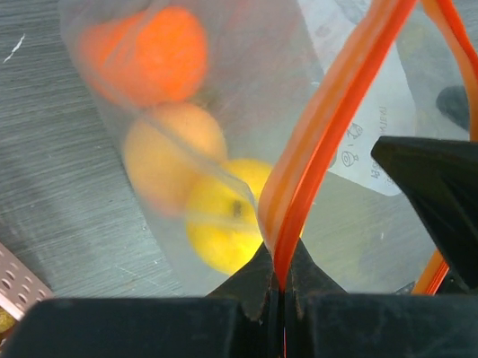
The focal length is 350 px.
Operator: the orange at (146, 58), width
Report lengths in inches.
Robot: roughly 2.8 in
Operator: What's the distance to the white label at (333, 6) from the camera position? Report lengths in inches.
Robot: roughly 14.3 in
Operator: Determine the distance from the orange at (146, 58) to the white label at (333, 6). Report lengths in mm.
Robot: roughly 199 mm
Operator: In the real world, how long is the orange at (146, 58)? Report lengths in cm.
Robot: roughly 10.5 cm
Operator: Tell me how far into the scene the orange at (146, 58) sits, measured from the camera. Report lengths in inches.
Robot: roughly 11.5 in
